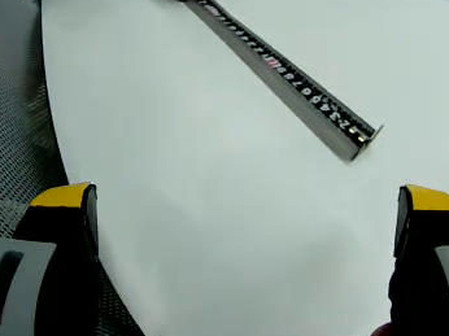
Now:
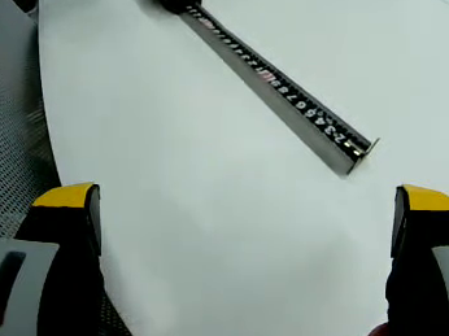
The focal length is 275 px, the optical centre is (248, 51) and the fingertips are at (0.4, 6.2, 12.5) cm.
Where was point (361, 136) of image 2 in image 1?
[365, 123]
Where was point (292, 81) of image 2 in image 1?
[297, 68]
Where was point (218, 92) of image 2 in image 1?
[224, 78]
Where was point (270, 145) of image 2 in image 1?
[275, 131]
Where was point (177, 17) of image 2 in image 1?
[182, 4]
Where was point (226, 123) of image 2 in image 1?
[231, 108]
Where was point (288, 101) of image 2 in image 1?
[294, 87]
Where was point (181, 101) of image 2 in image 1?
[186, 86]
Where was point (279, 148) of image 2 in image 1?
[283, 135]
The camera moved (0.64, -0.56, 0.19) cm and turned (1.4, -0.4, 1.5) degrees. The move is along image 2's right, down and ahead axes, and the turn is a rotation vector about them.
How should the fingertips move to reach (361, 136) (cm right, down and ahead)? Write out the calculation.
In image 1: (365, 123)
Lens distortion: too large to triangulate
Depth by eye ≈ 17.2 cm
Right of the camera ≈ 7.8 cm
Down from the camera ≈ 5.8 cm
From the fingertips = (right, down, depth) − fingertips = (7.8, 5.8, 17.2) − (0.4, 6.2, 12.5) = (7.4, -0.4, 4.7) cm
Is that point where the fingertips would close? no
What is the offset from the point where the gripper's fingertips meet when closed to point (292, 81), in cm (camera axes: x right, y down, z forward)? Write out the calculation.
In image 1: (297, 68)
Lens distortion: small
With the camera's turn undone = (297, 68) rotated by (-1.4, 0.4, -1.5) degrees = (300, 73)
Shift in x = 300 − 292 = 8 px, too small to triangulate
Depth by eye ≈ 21.5 cm
Right of the camera = (x − centre x) × depth ÷ focal length = (292 − 248) × 21.5 ÷ 275 = 3.4 cm
Down from the camera = (y − centre y) × depth ÷ focal length = (81 − 51) × 21.5 ÷ 275 = 2.3 cm
From the fingertips = (right, down, depth) − fingertips = (3.4, 2.3, 21.5) − (0.4, 6.2, 12.5) = (3.0, -3.9, 9.0) cm
Is that point where the fingertips would close? no
